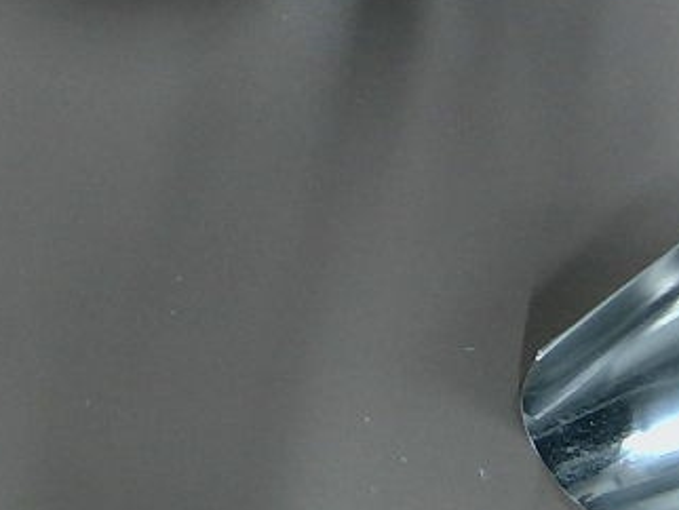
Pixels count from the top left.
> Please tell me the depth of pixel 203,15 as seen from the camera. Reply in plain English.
Seen from the camera, pixel 203,15 lies at a depth of 0.347 m.
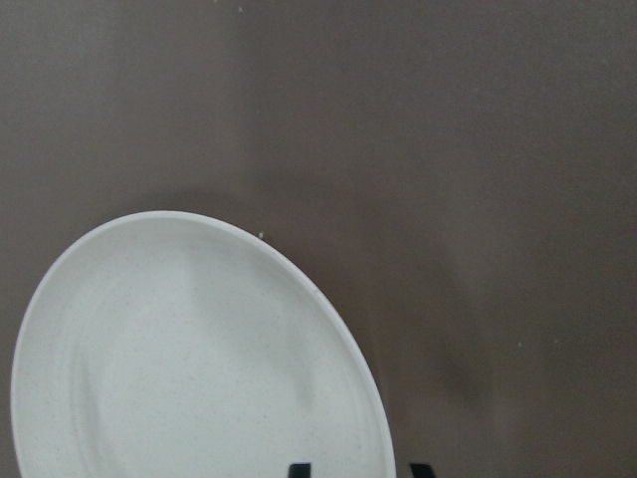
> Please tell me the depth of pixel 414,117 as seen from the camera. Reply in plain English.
Seen from the camera, pixel 414,117 lies at a depth of 0.176 m.
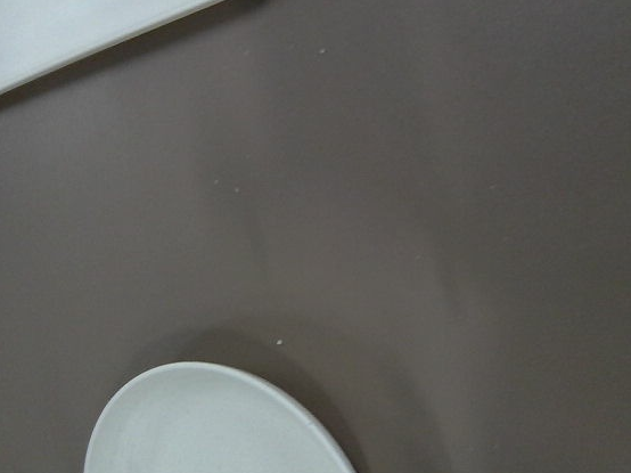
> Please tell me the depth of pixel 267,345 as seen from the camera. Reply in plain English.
Seen from the camera, pixel 267,345 lies at a depth of 0.294 m.
